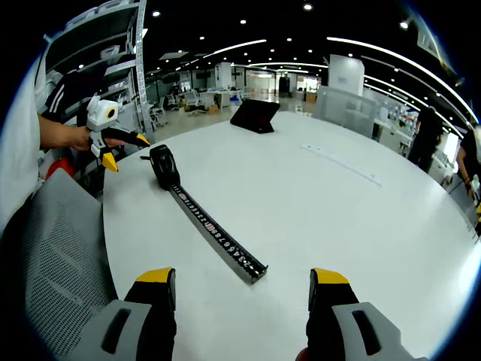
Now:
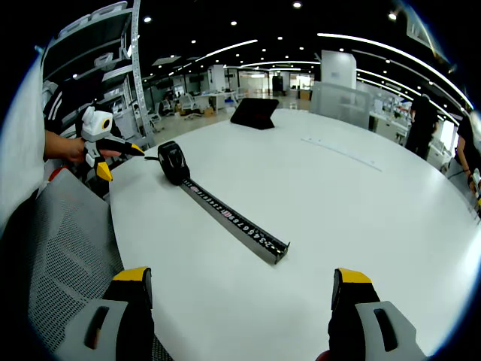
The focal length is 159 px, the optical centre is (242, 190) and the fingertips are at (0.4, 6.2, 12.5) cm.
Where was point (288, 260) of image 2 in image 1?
[266, 281]
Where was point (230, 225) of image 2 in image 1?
[212, 239]
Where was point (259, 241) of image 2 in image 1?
[238, 260]
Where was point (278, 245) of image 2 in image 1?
[257, 266]
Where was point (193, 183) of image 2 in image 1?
[182, 190]
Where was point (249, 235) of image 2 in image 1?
[229, 253]
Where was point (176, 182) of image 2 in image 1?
[165, 187]
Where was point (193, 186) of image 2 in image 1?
[181, 193]
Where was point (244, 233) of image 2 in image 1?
[224, 250]
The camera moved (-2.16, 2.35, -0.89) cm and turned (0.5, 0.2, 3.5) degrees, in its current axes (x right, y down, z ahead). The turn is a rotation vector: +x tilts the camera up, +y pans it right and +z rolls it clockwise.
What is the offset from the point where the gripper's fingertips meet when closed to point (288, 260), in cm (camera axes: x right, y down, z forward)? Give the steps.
In image 1: (266, 281)
Lens distortion: too large to triangulate
Depth ≈ 18.0 cm
Right of the camera ≈ 5.8 cm
Down from the camera ≈ 8.7 cm
Offset = (right, down, depth) − fingertips = (5.8, 8.7, 18.0) − (0.4, 6.2, 12.5) = (5.4, 2.5, 5.5) cm
Between the fingers? no
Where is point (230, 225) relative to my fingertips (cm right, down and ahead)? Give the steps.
In image 1: (212, 239)
Lens distortion: too large to triangulate
Depth ≈ 21.9 cm
Right of the camera = (x − centre x) × depth ÷ focal length = (230 − 242) × 21.9 ÷ 159 = -1.7 cm
Down from the camera = (y − centre y) × depth ÷ focal length = (225 − 190) × 21.9 ÷ 159 = 4.8 cm
Offset = (right, down, depth) − fingertips = (-1.7, 4.8, 21.9) − (0.4, 6.2, 12.5) = (-2.1, -1.4, 9.4) cm
Between the fingers? no
